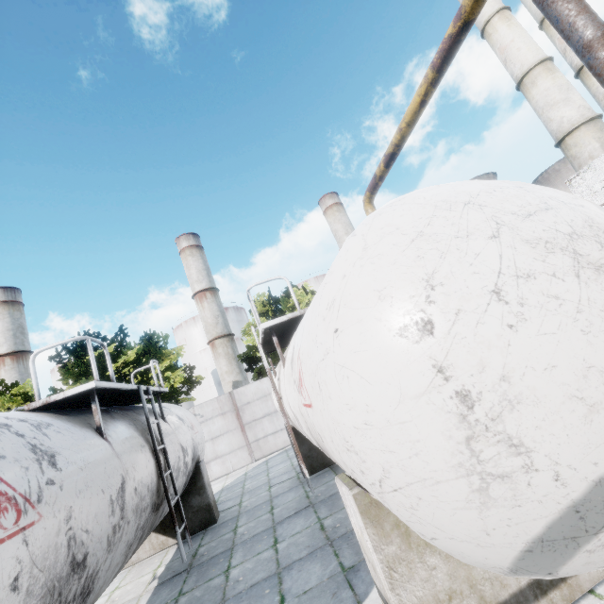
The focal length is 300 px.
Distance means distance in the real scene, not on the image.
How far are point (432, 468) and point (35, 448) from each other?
13.6 ft

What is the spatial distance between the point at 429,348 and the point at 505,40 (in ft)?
118

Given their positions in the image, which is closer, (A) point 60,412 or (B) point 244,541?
(A) point 60,412

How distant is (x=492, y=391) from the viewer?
63.2 inches

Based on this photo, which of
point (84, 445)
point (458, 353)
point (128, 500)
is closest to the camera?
point (458, 353)

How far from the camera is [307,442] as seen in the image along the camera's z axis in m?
9.92

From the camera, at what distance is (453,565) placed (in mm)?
2807

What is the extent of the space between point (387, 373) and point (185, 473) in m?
8.16

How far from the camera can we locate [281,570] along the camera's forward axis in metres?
5.29

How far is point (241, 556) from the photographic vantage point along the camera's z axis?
20.9 ft

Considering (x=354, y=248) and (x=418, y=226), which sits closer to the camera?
(x=418, y=226)

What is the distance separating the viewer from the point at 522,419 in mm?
1562

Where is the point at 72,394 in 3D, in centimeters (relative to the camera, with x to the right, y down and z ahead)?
(-347, 139, 456)

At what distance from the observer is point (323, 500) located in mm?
7434

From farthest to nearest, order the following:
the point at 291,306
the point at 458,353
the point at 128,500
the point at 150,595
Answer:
the point at 291,306 > the point at 150,595 > the point at 128,500 > the point at 458,353

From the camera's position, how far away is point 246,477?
42.5ft

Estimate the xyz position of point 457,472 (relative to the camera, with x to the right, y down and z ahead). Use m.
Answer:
(0.87, 0.96, 1.70)

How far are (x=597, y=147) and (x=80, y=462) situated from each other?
108 feet

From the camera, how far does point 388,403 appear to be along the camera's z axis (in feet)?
6.09

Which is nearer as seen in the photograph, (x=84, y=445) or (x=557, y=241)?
(x=557, y=241)

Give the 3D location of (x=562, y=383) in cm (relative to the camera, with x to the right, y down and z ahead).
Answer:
(132, 41, 153)

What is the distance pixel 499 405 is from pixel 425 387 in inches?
14.5

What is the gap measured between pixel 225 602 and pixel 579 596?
500 cm
